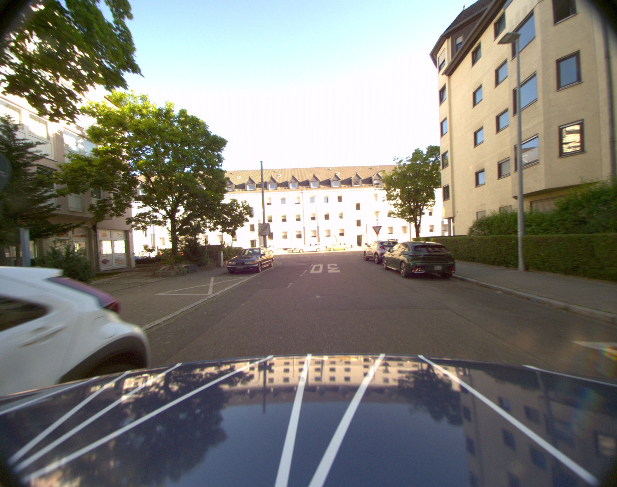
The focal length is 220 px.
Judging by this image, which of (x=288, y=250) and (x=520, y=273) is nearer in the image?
(x=520, y=273)

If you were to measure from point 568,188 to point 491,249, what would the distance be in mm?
3571

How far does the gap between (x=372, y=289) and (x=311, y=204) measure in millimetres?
33264

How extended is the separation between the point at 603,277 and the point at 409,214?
1745cm

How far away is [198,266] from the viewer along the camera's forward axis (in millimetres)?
12767

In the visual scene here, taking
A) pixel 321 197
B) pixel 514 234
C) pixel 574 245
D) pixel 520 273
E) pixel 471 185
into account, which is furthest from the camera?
pixel 321 197

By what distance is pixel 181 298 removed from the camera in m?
7.28

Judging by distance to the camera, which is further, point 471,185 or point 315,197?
point 315,197

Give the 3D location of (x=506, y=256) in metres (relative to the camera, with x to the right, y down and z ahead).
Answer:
(7.85, 0.42, 8.63)

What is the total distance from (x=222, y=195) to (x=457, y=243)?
49.0 ft

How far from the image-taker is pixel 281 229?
127 ft

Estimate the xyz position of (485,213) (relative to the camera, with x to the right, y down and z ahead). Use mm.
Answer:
(11492, -2134, 14119)

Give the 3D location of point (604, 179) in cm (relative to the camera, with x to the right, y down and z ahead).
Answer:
(1089, -246, 801)

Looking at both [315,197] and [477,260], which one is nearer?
[477,260]

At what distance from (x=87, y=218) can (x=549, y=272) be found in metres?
23.1

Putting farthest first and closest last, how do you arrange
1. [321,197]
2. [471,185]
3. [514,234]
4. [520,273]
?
1. [321,197]
2. [471,185]
3. [514,234]
4. [520,273]

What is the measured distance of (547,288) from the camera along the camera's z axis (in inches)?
245

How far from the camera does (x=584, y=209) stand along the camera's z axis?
686 cm

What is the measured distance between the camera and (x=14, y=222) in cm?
960

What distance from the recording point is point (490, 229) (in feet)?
39.0

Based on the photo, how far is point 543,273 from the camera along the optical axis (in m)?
7.31

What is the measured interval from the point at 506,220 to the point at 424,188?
1021cm

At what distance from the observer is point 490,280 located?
25.3ft
